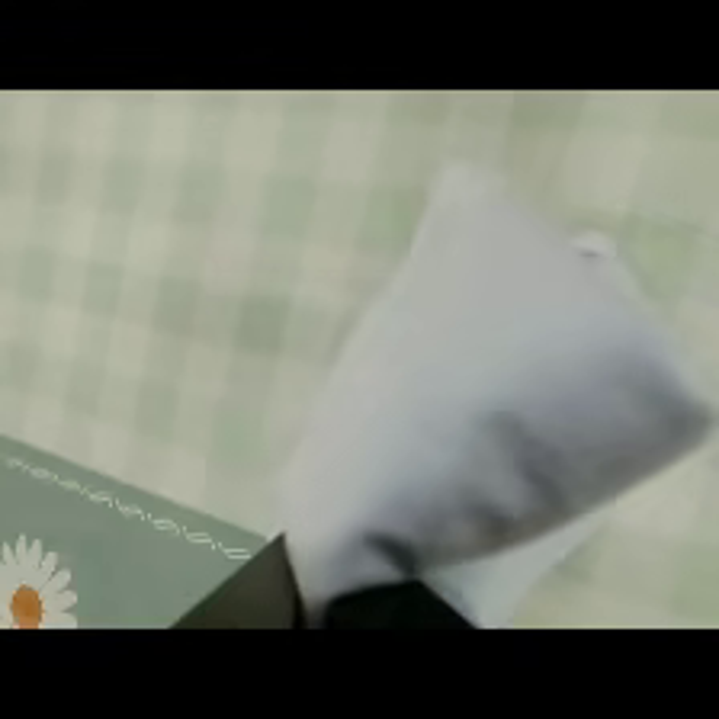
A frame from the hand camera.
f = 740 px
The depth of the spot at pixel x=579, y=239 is 418 mm.
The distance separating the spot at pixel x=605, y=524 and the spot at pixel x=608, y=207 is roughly 177 mm.
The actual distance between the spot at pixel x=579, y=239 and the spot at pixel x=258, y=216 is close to 222 mm.
